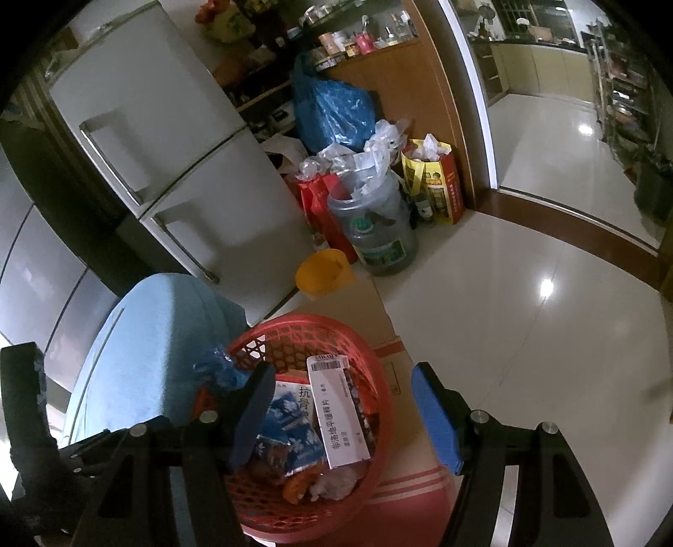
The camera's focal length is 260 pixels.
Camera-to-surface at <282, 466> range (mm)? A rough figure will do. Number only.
234

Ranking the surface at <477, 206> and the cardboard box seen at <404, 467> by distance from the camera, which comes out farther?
surface at <477, 206>

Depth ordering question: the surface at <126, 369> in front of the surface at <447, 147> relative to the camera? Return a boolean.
true

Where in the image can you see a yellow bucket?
<322, 274>

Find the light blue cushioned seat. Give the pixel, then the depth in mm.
<156, 354>, 290 mm

